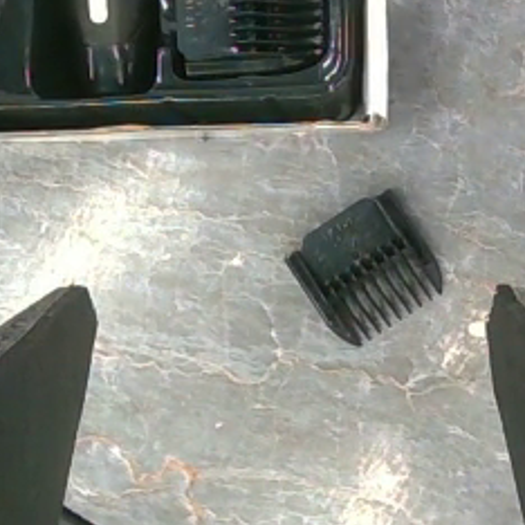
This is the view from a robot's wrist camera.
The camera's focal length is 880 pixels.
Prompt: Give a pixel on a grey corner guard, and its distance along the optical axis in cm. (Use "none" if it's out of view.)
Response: none

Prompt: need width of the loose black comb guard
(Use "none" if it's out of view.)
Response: 5.0 cm

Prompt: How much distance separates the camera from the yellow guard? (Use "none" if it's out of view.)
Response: none

